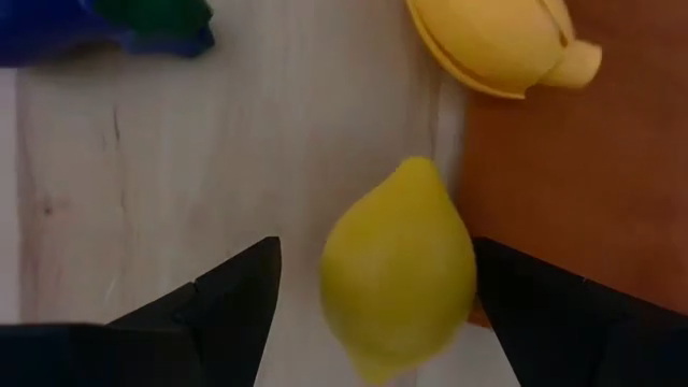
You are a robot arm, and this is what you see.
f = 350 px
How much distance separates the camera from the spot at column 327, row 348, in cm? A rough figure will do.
12 cm.
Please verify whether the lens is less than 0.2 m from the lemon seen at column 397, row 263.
Yes.
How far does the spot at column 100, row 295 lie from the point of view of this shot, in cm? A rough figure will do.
11 cm.
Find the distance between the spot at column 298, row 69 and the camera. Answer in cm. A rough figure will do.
11 cm.
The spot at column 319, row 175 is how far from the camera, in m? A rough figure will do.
0.12 m.
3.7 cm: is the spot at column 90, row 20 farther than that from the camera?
Yes.
